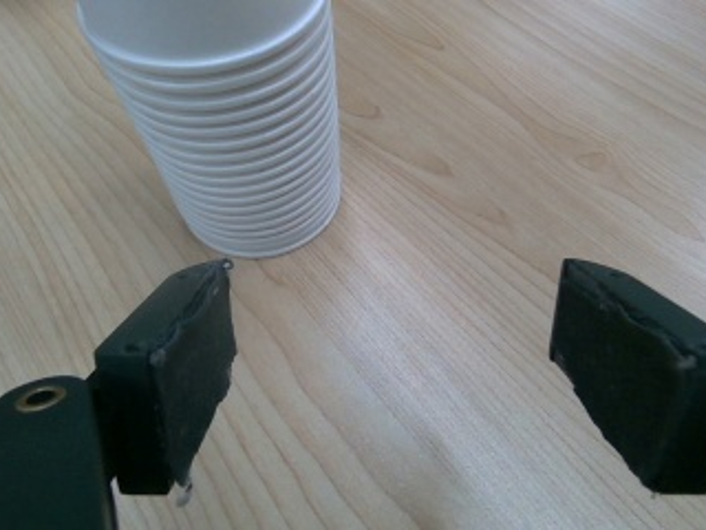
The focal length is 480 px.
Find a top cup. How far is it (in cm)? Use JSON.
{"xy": [164, 36], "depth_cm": 11.7}
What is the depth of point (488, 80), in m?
0.256
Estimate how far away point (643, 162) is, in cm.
22.7
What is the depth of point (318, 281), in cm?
19.7
